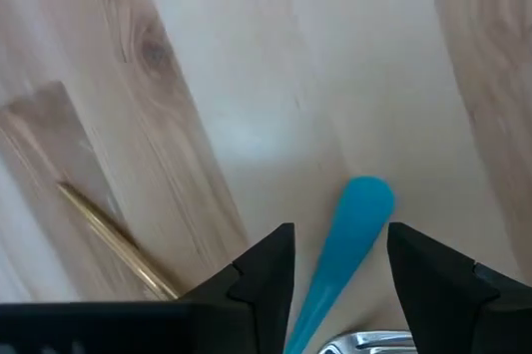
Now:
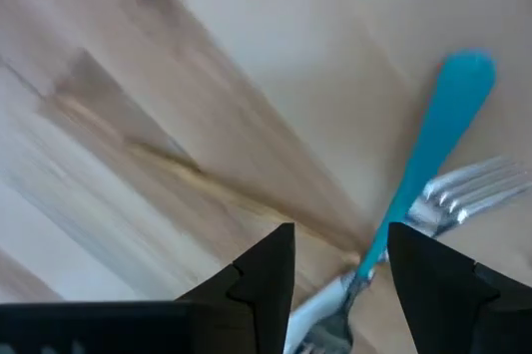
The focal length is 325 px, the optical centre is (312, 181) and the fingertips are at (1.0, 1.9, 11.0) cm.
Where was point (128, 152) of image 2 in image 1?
[56, 188]
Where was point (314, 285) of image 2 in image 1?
out of view
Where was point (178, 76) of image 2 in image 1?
[148, 140]
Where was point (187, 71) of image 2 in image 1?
[160, 139]
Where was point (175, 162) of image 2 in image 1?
[98, 214]
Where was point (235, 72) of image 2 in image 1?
[208, 156]
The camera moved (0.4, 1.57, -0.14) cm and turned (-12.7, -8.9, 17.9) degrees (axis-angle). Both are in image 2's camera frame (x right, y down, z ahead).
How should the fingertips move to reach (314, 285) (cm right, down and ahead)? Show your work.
Match in image 1: out of view, so can't triangulate
Depth ≈ 15.9 cm
Right of the camera = (x − centre x) × depth ÷ focal length = (314 − 312) × 15.9 ÷ 325 = 0.1 cm
Down from the camera = (y − centre y) × depth ÷ focal length = (285 − 181) × 15.9 ÷ 325 = 5.1 cm
Offset = (right, down, depth) − fingertips = (0.1, 5.1, 15.9) − (1.0, 1.9, 11.0) = (-0.9, 3.2, 4.9) cm
Between the fingers? no
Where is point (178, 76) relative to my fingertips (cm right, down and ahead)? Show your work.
Match in image 1: (148, 140)
Lens distortion: small
Corrected for the turn = (148, 140) rotated by (12.7, 8.9, -17.9) degrees = (187, 114)
Disparity in y = 114 − 76 = 38 px
Pixels from centre = 114 − 181 = -67 px
Depth = (focal length × move down − pixels from centre × move ahead) ÷ disparity = (325 × 1.57 − (-67) × (-0.14)) ÷ 38 = (510.25 − 9.38) ÷ 38 = 500.87 ÷ 38 = 13.2 cm
Right of the camera = (x − centre x) × depth ÷ focal length = (178 − 312) × 13.2 ÷ 325 = -5.4 cm
Down from the camera = (y − centre y) × depth ÷ focal length = (76 − 181) × 13.2 ÷ 325 = -4.3 cm
Offset = (right, down, depth) − fingertips = (-5.4, -4.3, 13.2) − (1.0, 1.9, 11.0) = (-6.4, -6.2, 2.2) cm
Between the fingers? no
